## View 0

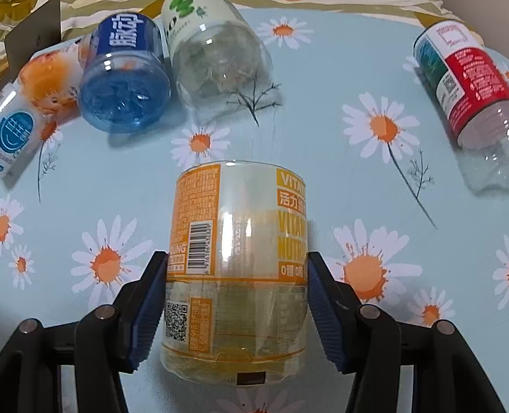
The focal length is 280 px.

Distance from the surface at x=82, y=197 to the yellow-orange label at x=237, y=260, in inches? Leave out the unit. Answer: 5.7
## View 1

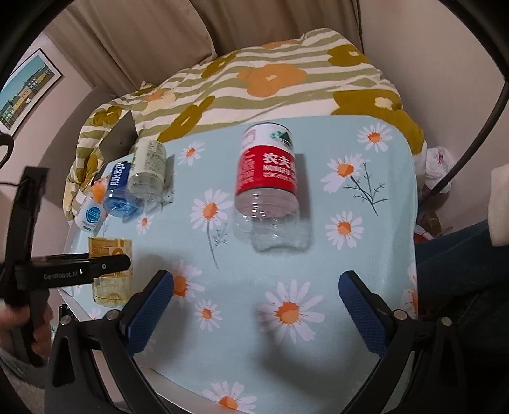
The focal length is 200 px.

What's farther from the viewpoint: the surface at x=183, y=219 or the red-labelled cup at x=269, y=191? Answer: surface at x=183, y=219
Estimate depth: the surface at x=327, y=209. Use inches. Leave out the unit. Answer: 7.8
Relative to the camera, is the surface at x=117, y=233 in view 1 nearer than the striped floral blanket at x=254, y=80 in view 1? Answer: yes
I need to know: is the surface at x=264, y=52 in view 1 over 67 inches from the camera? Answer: no
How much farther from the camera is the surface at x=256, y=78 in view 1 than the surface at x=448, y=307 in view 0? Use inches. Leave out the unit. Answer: 21.3
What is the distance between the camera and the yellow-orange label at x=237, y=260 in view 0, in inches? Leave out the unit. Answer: 3.5
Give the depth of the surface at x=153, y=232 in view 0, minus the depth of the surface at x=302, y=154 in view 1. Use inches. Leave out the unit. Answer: -3.2
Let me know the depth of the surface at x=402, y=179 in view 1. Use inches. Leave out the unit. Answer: 6.4
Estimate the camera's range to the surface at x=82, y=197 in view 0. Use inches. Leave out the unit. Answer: 6.7
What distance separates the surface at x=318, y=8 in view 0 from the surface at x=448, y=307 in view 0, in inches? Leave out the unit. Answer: 25.5
